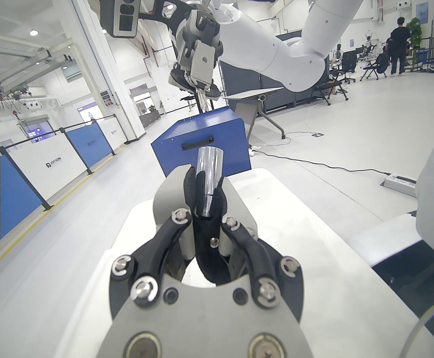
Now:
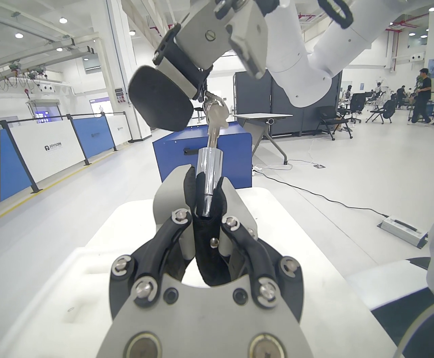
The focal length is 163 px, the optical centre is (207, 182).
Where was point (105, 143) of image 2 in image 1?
[103, 149]
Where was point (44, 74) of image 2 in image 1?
[27, 92]
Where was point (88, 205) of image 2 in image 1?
[101, 212]
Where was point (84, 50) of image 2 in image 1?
[61, 59]
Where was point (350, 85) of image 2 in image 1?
[339, 44]
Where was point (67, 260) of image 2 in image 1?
[100, 263]
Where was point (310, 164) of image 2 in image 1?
[308, 134]
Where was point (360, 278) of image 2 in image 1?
[364, 237]
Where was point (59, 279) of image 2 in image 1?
[98, 280]
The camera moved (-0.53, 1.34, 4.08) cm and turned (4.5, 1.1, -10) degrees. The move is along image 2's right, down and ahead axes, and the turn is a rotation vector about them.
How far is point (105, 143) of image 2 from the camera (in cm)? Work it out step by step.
Same point in image 1: (103, 149)
Lens distortion: small
Corrected for the turn = (103, 149) rotated by (-4.5, -1.1, 10) degrees = (107, 144)
Parallax in x = 107 - 105 = 2 px, too small to triangulate
Depth ≈ 468.8 cm
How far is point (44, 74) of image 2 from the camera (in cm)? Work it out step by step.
Same point in image 1: (27, 92)
Lens distortion: too large to triangulate
Depth ≈ 515.5 cm
